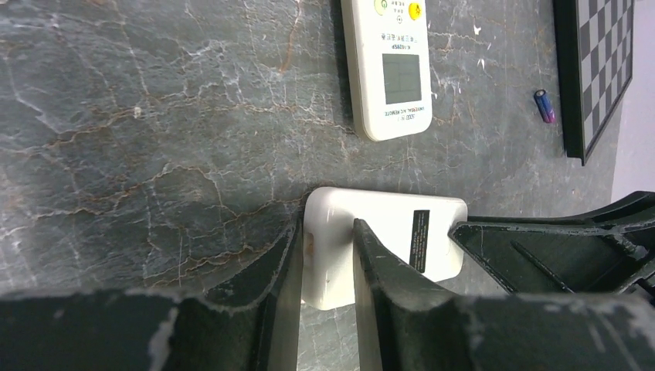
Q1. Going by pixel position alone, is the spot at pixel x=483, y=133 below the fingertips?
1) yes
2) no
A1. 2) no

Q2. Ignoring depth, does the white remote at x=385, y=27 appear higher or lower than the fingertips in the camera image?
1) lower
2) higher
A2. 2) higher

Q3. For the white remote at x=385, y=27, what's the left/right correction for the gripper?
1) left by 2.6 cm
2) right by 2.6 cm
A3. 2) right by 2.6 cm

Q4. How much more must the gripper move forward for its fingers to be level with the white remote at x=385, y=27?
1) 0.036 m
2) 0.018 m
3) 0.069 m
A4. 3) 0.069 m

